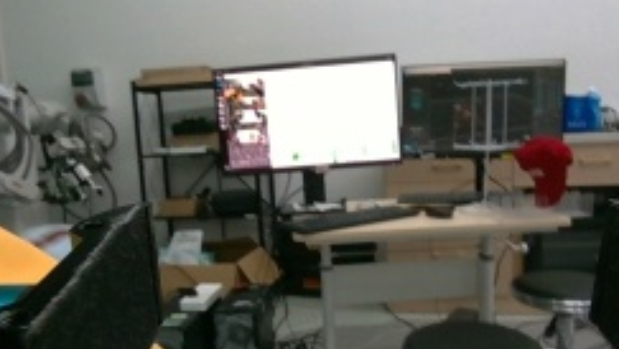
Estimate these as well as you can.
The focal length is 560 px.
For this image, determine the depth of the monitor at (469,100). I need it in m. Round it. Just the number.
1.87

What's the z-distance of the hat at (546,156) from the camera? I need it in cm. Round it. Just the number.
158

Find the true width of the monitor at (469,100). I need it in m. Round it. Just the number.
0.27

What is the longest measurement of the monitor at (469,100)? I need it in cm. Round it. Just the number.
53

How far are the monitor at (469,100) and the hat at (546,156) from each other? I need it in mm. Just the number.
385

